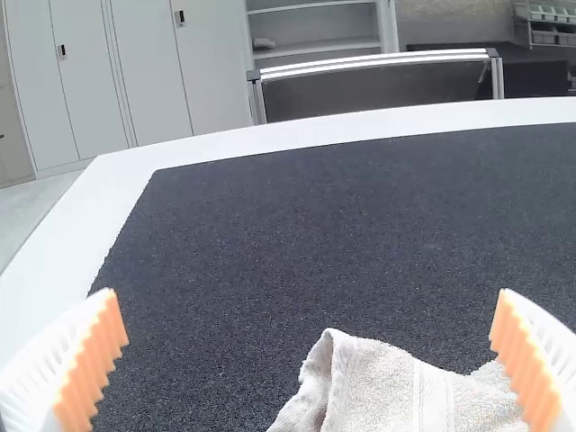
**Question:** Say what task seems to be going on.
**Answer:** Handling a cloth, perhaps to fold it

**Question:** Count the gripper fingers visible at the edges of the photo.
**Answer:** Two gripper fingers

**Question:** hey which is further back, the towel at (387,387) or point (418,302)
Answer in JSON.
**Answer:** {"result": "point (418,302)"}

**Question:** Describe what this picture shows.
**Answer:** A white cloth lies on a dark, white-bordered surface between two gripper fingers with orange ridged pads, with pale cabinets and shelves in the background.

